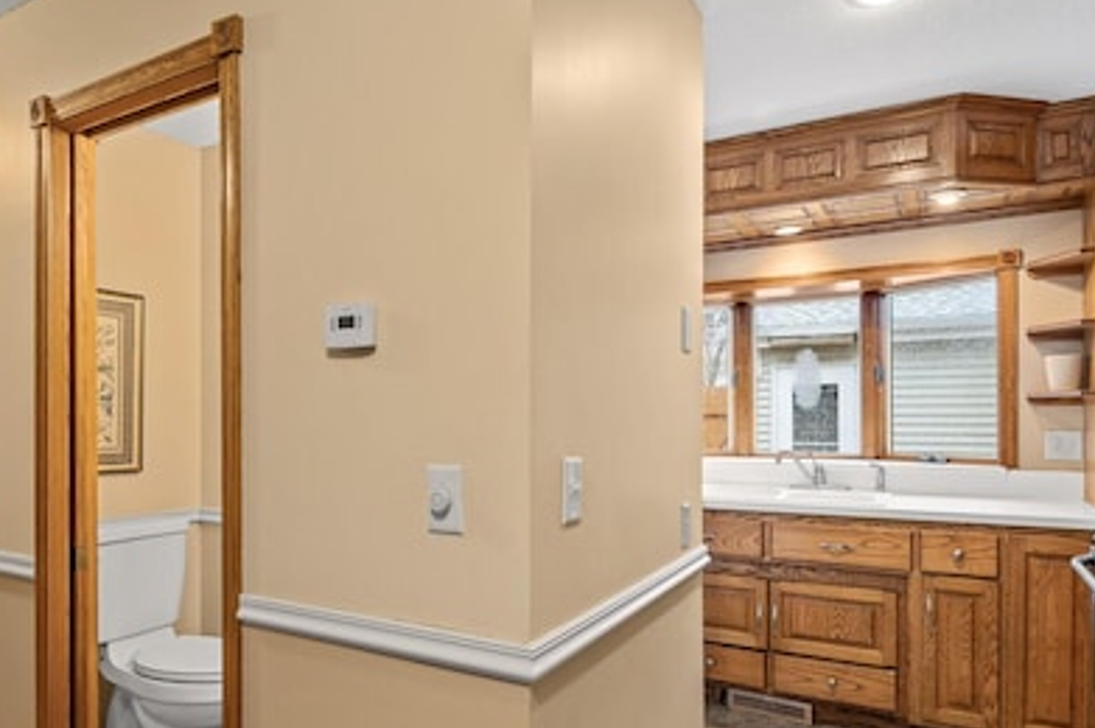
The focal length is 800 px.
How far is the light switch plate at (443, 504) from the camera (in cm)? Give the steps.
Opposite edges: (444, 464), (446, 534)
Real size ~ 12.4 cm
Apparent size = sqrt((446 - 444)**2 + (534 - 464)**2) = 70 px
Depth = focal length * real size / apparent size = 800 * 12.4 / 70 = 141.7 cm
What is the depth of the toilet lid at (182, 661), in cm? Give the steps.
Opposite edges: (132, 658), (222, 658)
Real size ~ 29.1 cm
Apparent size = 222 - 132 = 90 px
Depth = focal length * real size / apparent size = 800 * 29.1 / 90 = 258.7 cm
